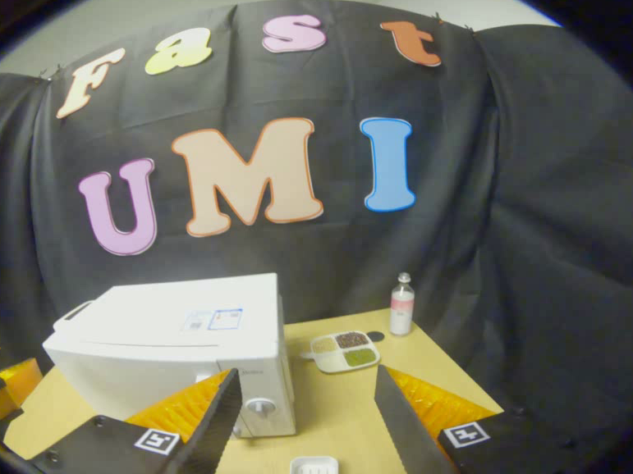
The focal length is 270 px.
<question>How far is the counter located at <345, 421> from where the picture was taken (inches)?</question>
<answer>Approximately 14.4 in.</answer>
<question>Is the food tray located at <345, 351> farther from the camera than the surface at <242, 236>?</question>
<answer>no</answer>
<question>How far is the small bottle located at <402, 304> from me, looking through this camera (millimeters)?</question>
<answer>The depth is 626 mm.</answer>
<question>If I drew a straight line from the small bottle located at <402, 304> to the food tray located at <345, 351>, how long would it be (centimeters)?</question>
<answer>I get 19.7 cm.</answer>
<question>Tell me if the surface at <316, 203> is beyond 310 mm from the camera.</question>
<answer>yes</answer>
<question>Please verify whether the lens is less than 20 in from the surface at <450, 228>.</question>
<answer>no</answer>
